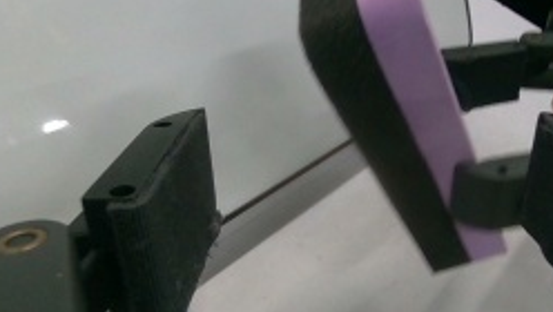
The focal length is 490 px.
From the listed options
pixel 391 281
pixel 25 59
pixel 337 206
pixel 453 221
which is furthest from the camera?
pixel 337 206

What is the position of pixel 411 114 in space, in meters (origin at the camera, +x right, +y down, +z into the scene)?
(0.035, -0.011, 0.123)

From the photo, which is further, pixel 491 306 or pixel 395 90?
pixel 491 306

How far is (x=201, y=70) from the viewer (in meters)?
0.199

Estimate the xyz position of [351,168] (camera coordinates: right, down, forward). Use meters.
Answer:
(0.044, 0.007, 0.283)

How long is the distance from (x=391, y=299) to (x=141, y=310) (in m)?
0.171

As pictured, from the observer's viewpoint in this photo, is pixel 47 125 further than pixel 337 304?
No

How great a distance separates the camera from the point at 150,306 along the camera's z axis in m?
0.080

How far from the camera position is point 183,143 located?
9.8 cm

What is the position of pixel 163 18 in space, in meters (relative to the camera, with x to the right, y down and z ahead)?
(-0.041, -0.050, 0.189)

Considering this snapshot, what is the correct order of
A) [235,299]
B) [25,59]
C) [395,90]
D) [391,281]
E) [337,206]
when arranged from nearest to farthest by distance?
[395,90] < [25,59] < [235,299] < [391,281] < [337,206]

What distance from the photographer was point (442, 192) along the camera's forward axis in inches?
5.40

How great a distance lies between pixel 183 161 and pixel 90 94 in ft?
0.300

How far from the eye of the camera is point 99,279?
0.078 metres

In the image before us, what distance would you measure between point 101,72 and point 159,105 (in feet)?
0.074

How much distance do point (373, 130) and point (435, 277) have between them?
14.4cm

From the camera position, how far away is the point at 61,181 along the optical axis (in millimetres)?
167

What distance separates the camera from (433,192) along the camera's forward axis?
138 millimetres

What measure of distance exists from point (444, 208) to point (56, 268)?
0.350 feet

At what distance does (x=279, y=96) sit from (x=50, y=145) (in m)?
0.097

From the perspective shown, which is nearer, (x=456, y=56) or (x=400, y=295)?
(x=456, y=56)

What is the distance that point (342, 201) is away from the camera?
0.264 m

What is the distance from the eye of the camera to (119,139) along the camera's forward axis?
179 millimetres
